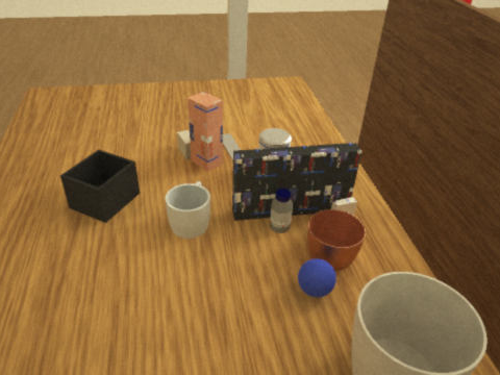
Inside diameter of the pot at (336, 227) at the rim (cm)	10.4
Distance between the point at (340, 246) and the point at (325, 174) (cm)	14.9
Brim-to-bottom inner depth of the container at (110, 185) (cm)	8.2
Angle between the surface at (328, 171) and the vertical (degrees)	0
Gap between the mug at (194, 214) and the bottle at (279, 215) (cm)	12.4
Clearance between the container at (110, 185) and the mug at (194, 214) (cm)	11.4
